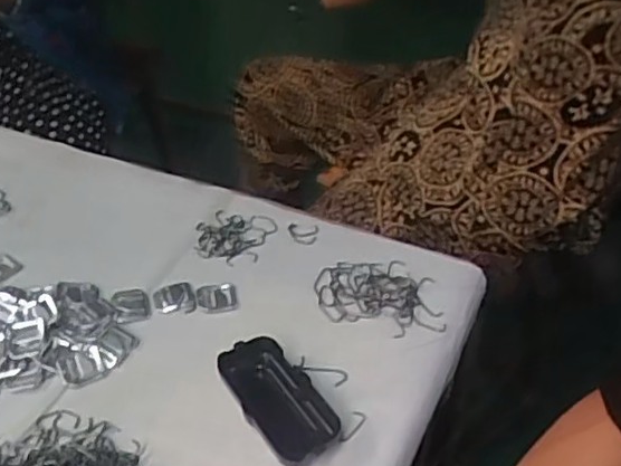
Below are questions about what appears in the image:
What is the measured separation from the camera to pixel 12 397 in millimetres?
546

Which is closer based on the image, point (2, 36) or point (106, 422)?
point (106, 422)

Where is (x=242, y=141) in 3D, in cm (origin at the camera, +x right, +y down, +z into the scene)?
(-11.0, -14.9, 114.1)

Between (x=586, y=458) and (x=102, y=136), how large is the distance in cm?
94.9

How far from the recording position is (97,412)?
21.02 inches

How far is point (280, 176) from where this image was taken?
1197mm

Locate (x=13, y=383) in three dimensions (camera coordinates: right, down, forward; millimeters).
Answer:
(-239, 122, 554)

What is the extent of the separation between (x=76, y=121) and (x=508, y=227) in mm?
703

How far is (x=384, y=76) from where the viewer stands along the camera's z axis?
1029mm

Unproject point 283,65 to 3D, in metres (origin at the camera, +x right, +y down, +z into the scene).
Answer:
(-0.043, -0.260, 1.089)

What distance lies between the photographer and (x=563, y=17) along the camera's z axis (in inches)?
25.73

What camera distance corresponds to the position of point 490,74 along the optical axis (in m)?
0.739

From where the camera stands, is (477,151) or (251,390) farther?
(477,151)

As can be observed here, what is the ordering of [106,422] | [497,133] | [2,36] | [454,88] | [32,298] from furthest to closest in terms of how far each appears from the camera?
[2,36]
[454,88]
[497,133]
[32,298]
[106,422]

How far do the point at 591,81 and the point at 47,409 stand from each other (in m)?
0.549

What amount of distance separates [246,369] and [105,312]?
0.139 metres

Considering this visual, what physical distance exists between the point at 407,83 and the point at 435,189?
0.303 meters

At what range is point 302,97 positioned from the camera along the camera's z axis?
106.8cm

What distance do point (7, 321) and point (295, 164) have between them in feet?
2.141

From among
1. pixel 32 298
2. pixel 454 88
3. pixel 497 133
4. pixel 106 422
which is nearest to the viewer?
pixel 106 422

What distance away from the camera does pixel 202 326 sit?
607mm

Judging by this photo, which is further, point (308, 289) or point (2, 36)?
point (2, 36)

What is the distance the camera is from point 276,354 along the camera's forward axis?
55.1 cm
